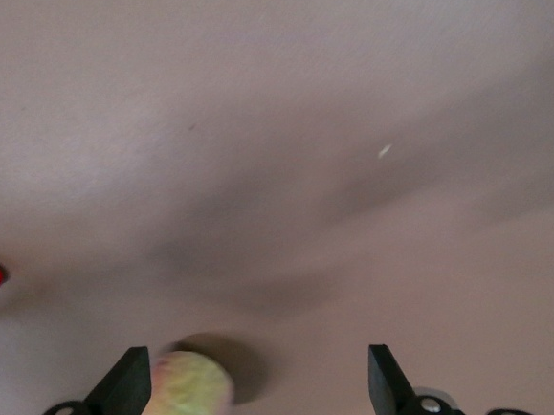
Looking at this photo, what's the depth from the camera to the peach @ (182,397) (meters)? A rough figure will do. around 0.26 m
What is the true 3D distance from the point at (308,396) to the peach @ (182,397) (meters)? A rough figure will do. around 0.11 m
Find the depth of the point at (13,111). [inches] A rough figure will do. around 10 in
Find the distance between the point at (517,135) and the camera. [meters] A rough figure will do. around 0.21 m
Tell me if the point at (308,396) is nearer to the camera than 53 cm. yes
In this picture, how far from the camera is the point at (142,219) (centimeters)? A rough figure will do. around 26 cm
